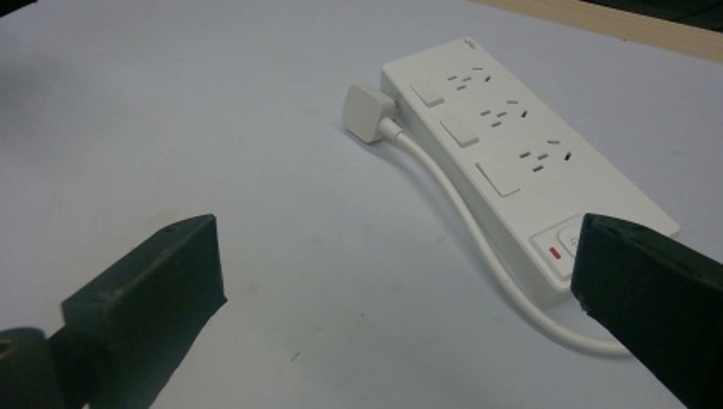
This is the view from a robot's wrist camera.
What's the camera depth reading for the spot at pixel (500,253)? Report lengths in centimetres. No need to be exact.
Approximately 23 cm.
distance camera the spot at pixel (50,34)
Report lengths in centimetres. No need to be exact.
Approximately 40 cm.
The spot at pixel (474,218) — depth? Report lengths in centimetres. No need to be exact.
Approximately 24 cm.
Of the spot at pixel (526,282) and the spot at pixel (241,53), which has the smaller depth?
The spot at pixel (526,282).
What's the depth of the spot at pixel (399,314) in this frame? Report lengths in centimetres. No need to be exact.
Approximately 21 cm.
